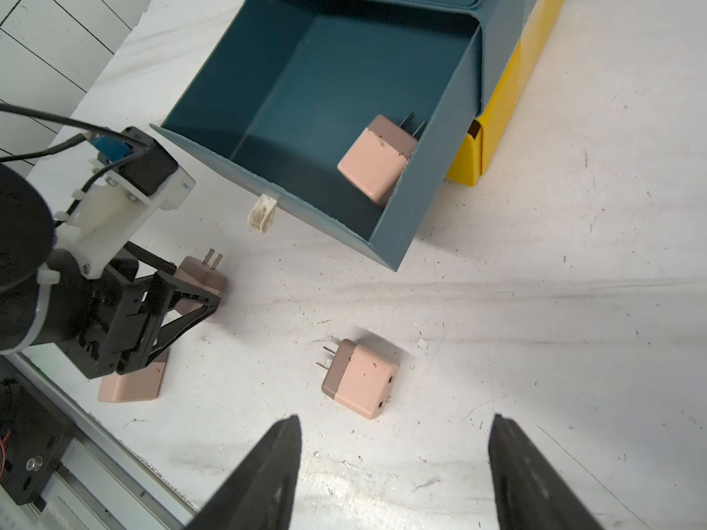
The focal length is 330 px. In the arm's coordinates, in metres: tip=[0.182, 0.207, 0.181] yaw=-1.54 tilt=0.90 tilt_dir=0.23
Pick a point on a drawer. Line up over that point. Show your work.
Drawer: pixel (316, 62)
Going straight down, the gripper lands at: (452, 417)
Offset right in the picture ≈ -0.085 m
Offset up in the picture ≈ 0.245 m
Picture right, in the arm's axes = (cos(yaw), sin(yaw)) = (cos(-1.54), sin(-1.54)) = (0.031, -1.000)
Picture up, in the arm's axes = (-sin(yaw), cos(yaw)) = (1.000, 0.031)
Move = offset right · picture right + offset up · picture up = -0.085 · (0.031, -1.000) + 0.245 · (1.000, 0.031) = (0.242, 0.093) m
Target = tip + move = (0.182, 0.207) + (0.242, 0.093) = (0.424, 0.300) m
Length of the move = √(0.242² + 0.093²) = 0.259 m
Lined up before moving (within 0.02 m)? 0.259 ≥ 0.02, so no
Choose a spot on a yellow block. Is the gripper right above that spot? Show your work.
Yellow block: pixel (477, 151)
Going straight down, the gripper lands at: (452, 417)
Offset right in the picture ≈ 0.036 m
Offset up in the picture ≈ 0.178 m
Picture right, in the arm's axes = (cos(yaw), sin(yaw)) = (cos(-1.54), sin(-1.54)) = (0.031, -1.000)
Picture up, in the arm's axes = (-sin(yaw), cos(yaw)) = (1.000, 0.031)
Move = offset right · picture right + offset up · picture up = 0.036 · (0.031, -1.000) + 0.178 · (1.000, 0.031) = (0.179, -0.030) m
Target = tip + move = (0.182, 0.207) + (0.179, -0.030) = (0.361, 0.177) m
Length of the move = √(0.179² + (-0.030)²) = 0.181 m
Lined up (within 0.02 m)? 0.181 ≥ 0.02, so no
